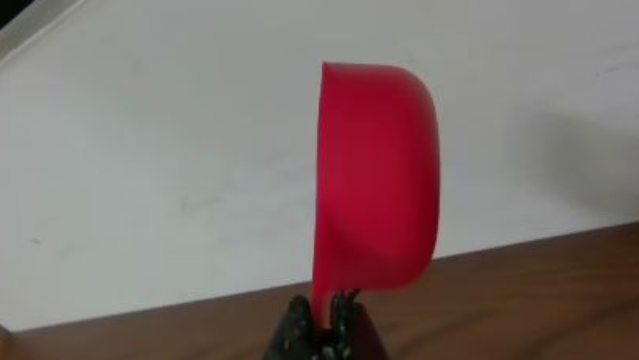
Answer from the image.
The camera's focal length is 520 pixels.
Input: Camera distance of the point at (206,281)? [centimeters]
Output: It's 63.3 centimeters away.
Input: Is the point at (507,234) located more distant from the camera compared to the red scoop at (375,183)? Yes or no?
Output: yes
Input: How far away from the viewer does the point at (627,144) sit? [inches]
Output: Its depth is about 14.2 inches.
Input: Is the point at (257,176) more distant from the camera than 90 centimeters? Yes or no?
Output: no
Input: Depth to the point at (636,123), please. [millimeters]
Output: Approximately 348 millimeters.
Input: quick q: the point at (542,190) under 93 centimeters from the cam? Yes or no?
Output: yes
